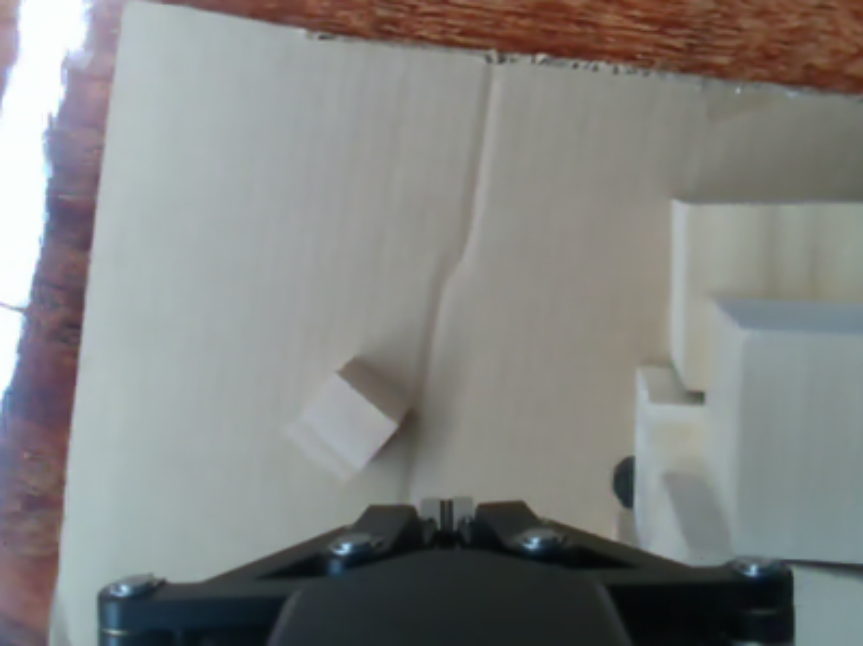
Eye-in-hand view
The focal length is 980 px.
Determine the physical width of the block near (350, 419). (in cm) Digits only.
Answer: 3.9
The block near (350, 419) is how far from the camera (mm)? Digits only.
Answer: 358
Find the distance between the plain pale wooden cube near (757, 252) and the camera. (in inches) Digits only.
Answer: 12.1
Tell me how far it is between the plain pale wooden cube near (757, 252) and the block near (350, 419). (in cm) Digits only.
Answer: 15.5
